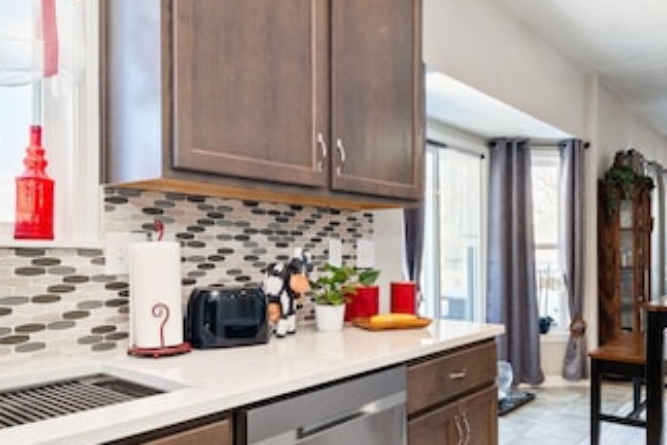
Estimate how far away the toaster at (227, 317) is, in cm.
169.7
